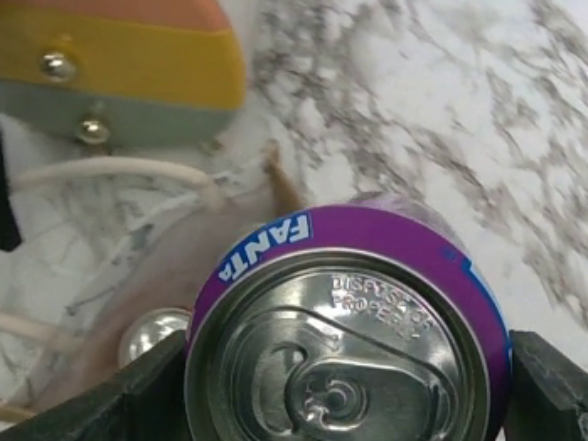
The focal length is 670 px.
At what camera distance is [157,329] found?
0.397 meters

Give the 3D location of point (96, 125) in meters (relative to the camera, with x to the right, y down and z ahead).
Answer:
(-0.142, -0.069, 0.513)

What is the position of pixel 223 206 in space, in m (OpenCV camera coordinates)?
(-0.041, -0.008, 0.404)

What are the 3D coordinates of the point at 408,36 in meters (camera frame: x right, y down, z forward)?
(0.106, -0.170, 0.614)

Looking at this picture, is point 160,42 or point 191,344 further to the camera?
point 160,42

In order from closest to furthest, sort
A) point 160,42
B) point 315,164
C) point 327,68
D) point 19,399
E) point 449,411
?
point 449,411, point 19,399, point 160,42, point 315,164, point 327,68

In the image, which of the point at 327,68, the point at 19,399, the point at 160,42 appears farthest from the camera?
the point at 327,68

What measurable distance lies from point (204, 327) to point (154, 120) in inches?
16.25

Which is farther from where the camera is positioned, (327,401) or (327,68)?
(327,68)

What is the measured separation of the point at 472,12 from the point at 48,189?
408 millimetres

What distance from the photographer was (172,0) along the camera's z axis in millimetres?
386

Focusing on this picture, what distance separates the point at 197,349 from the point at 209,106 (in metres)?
0.374

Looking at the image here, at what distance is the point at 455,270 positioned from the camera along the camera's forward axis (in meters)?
0.116

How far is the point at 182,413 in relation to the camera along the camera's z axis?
0.412 ft

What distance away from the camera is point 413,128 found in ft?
1.891

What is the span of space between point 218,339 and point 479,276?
48 mm

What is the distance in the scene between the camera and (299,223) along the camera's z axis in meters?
0.121

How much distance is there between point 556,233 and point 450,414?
464mm

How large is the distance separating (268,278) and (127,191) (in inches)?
18.21

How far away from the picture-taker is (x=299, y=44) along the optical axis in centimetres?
61.2

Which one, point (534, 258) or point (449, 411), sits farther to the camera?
point (534, 258)

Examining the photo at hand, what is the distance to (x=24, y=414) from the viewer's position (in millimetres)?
347

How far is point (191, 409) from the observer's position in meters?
0.122
